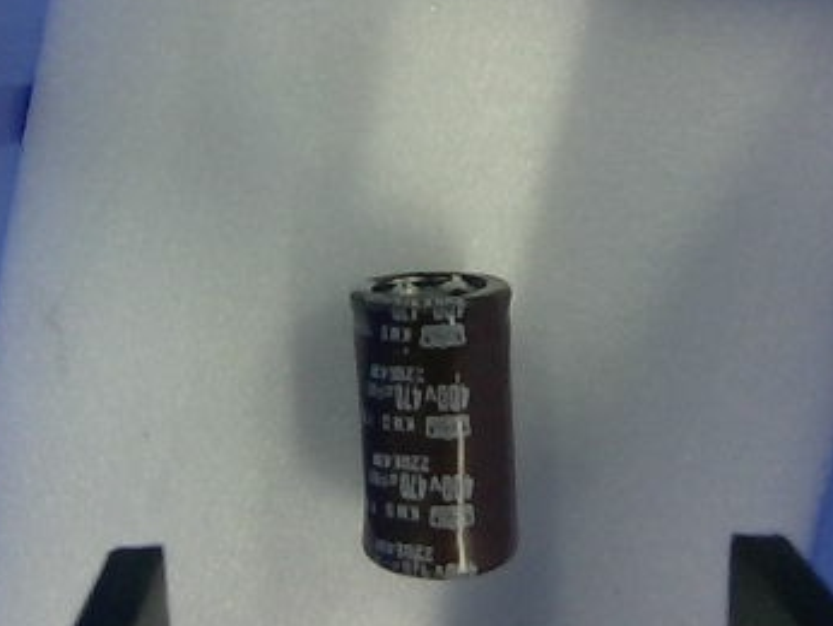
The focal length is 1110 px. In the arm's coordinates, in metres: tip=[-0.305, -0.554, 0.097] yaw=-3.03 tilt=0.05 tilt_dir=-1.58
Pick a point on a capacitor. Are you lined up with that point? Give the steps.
Capacitor: at (432, 328)
Spot straight below the gripper: (423, 478)
Error right in the picture ~ 0.002 m
Error up in the picture ~ 0.028 m
Picture right, in the arm's axes = (cos(yaw), sin(yaw)) = (cos(-3.03), sin(-3.03)) = (-0.994, -0.111)
Picture up, in the arm's axes = (-sin(yaw), cos(yaw)) = (0.111, -0.994)
Move = error right * picture right + error up * picture up = 0.002 * (-0.994, -0.111) + 0.028 * (0.111, -0.994) = (0.001, -0.028) m
Target = tip + move = (-0.305, -0.554) + (0.001, -0.028) = (-0.304, -0.582) m
Distance to move = sqrt(0.001**2 + (-0.028)**2) = 0.028 m
Lined up (within 0.02 m)? 0.028 >= 0.02, so no
